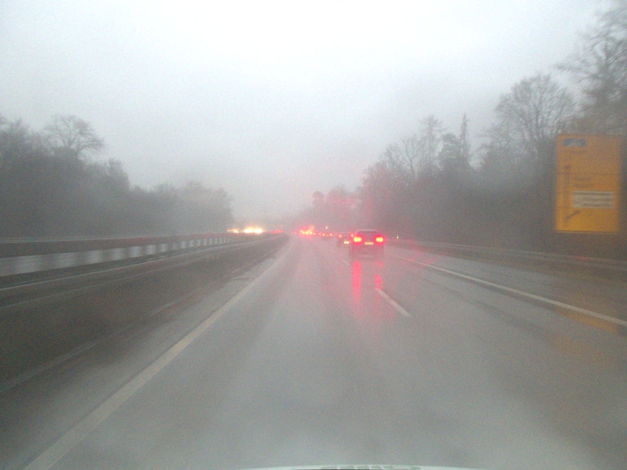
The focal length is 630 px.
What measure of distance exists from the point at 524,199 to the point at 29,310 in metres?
22.6

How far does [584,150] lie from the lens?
26.3m

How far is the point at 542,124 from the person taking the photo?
26.5 m

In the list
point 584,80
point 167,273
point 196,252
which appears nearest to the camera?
point 167,273

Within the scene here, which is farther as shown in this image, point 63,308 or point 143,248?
point 143,248

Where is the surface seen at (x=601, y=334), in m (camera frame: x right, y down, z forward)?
(11.36, 3.75, 24.58)

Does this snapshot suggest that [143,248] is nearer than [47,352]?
No

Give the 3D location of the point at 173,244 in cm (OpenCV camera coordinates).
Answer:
(-384, 25, 1749)

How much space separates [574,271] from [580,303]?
2.07 metres

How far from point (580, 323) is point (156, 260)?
56.1 ft

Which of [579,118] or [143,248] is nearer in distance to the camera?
[143,248]

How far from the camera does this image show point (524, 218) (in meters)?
26.9

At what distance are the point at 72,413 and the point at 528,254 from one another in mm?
24077

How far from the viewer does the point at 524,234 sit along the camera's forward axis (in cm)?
2678

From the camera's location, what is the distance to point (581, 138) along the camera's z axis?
24.7 meters

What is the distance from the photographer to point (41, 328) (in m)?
7.38

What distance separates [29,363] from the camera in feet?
20.8

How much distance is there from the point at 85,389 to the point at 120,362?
155 centimetres

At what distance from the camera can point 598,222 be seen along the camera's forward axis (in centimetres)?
2628

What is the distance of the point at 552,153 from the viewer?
2646 cm

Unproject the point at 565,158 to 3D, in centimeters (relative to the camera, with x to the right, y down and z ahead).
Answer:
(1065, -310, 2633)

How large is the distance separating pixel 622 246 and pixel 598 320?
10.4 feet

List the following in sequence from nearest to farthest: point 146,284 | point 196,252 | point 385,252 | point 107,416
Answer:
point 107,416, point 146,284, point 196,252, point 385,252
